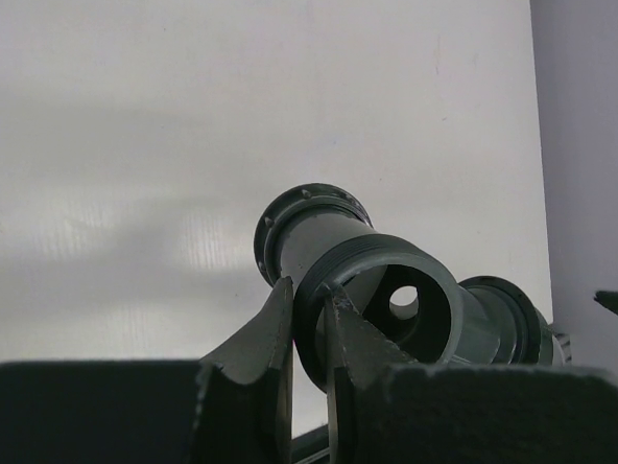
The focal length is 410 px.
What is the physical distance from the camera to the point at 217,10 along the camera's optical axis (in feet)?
1.241

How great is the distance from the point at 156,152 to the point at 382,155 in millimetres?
264

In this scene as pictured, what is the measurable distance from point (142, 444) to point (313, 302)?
0.323 feet

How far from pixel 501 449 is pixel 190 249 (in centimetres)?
34.6

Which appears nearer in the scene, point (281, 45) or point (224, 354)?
point (224, 354)

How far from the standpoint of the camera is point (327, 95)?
0.448 m

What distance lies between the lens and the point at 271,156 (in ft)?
1.329

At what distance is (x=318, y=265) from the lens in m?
0.130

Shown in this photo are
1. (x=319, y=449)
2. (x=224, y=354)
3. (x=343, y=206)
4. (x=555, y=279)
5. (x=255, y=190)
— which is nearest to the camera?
(x=224, y=354)

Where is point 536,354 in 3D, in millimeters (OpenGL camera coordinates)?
(113, -61, -198)

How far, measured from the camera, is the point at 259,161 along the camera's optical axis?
15.61 inches

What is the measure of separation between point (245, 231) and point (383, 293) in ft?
0.772

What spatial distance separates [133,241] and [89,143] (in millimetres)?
81

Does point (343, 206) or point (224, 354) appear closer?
point (224, 354)

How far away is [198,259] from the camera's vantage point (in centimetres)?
35.8

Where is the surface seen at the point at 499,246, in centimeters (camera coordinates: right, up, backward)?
(29.7, -2.2, -63.1)

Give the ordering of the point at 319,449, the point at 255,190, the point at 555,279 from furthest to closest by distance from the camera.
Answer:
1. the point at 555,279
2. the point at 319,449
3. the point at 255,190

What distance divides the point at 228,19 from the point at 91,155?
0.592 ft

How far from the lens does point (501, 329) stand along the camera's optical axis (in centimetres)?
20.3

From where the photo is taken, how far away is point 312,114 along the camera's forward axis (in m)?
0.435

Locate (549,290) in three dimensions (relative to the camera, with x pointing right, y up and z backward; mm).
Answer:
(434, -104, -723)

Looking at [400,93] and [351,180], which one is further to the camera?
[400,93]

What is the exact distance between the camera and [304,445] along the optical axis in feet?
1.363
